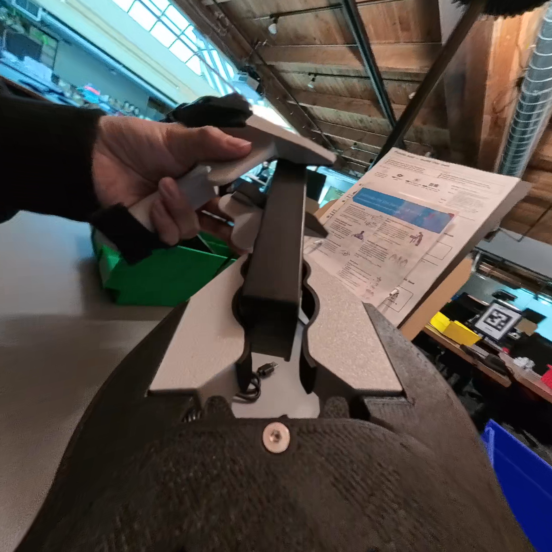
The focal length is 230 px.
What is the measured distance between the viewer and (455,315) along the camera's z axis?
2.19m

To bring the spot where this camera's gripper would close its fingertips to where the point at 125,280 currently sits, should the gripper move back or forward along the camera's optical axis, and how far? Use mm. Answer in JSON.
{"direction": "forward", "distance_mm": 125}

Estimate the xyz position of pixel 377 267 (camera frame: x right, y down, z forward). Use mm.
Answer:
(202, -17, 460)

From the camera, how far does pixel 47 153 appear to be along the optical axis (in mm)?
153

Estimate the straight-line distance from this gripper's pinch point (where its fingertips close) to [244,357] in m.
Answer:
0.09

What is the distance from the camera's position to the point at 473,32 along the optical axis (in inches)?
75.06

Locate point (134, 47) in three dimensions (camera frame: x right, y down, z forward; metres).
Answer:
(-2.872, -4.644, 4.697)

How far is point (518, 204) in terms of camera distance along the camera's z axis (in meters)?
4.83

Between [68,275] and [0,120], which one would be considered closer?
[0,120]

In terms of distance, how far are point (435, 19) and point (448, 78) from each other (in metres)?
0.86

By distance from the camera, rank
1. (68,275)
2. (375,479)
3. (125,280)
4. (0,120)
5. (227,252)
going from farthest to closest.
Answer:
1. (227,252)
2. (68,275)
3. (125,280)
4. (0,120)
5. (375,479)

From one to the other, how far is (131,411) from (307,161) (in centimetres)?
14.7

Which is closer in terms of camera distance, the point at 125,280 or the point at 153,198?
the point at 153,198

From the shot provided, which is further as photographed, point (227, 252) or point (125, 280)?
point (227, 252)

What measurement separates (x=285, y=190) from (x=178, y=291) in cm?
25.9

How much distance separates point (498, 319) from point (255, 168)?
170.75 inches

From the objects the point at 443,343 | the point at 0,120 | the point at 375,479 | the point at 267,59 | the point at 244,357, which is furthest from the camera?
the point at 267,59

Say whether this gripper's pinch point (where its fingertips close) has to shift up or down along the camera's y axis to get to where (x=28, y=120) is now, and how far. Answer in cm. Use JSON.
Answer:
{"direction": "up", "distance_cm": 8.5}

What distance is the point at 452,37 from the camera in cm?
76.0

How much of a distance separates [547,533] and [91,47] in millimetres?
7407

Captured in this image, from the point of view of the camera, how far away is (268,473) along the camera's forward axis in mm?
45

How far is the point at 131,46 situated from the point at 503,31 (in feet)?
20.15

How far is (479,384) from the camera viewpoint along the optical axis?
5.509 feet

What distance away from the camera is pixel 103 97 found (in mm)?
4728

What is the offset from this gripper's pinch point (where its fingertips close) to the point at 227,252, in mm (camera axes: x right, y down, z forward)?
(-121, -44, 424)

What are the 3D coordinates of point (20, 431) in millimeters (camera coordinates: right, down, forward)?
(-168, 102, 153)

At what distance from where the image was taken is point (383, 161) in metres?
0.62
